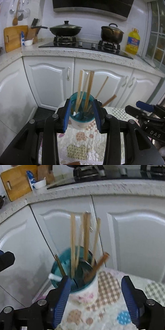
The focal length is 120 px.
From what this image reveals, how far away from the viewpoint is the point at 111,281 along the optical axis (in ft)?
1.220

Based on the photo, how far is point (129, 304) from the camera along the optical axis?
8.8 cm

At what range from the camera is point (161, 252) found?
47.0cm

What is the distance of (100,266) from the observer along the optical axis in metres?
0.216

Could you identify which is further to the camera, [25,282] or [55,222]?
[25,282]

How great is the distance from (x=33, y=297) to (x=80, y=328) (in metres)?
0.693

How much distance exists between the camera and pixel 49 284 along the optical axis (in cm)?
96.5

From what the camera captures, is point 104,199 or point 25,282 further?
point 25,282

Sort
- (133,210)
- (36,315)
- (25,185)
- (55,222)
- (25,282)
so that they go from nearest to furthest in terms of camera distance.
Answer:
(36,315) → (133,210) → (55,222) → (25,282) → (25,185)

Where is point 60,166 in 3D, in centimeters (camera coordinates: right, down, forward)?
(-24.0, -79.4, 99.2)

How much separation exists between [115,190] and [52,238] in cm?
56.1

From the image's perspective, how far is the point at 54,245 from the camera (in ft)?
2.868

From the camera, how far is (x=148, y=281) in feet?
1.082

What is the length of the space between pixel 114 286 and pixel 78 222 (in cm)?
37.3

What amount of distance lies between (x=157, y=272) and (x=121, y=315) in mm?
411

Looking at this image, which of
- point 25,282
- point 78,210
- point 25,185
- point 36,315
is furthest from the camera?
point 25,185

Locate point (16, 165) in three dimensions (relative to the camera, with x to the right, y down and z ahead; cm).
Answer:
(-58.6, -69.3, 75.7)

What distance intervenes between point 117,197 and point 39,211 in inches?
19.33

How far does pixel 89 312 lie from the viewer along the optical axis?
0.314 meters

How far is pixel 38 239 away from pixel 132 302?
2.723ft

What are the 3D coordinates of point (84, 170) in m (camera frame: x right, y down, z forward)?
(0.000, -0.501, 0.675)

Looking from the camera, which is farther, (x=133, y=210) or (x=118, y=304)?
(x=133, y=210)

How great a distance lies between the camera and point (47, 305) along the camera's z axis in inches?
3.13
